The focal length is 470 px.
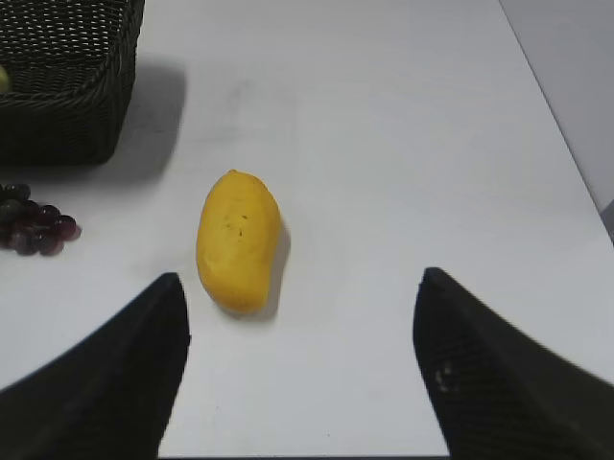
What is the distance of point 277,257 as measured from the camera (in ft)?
1.282

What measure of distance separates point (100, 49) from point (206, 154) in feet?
0.561

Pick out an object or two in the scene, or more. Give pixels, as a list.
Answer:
- basket (67, 86)

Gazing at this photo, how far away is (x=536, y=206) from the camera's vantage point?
0.429 m

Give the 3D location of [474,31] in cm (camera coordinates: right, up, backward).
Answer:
(20.7, 22.7, -59.3)

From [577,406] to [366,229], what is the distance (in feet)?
1.133

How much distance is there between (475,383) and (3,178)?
0.468m

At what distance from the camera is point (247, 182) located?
1.205 ft

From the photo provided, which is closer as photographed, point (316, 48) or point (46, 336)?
point (46, 336)

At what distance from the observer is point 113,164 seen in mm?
448

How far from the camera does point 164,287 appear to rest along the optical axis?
0.108m

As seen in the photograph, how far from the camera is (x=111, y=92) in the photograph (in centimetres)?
37.0

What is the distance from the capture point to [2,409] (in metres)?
0.067

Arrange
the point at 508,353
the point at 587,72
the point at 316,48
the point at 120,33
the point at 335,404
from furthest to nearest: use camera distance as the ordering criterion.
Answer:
the point at 316,48
the point at 587,72
the point at 120,33
the point at 335,404
the point at 508,353

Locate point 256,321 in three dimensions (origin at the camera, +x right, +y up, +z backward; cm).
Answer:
(-4.0, -8.3, -35.7)

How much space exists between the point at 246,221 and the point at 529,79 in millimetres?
388

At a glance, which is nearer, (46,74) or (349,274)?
(349,274)

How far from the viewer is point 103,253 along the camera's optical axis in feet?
1.280
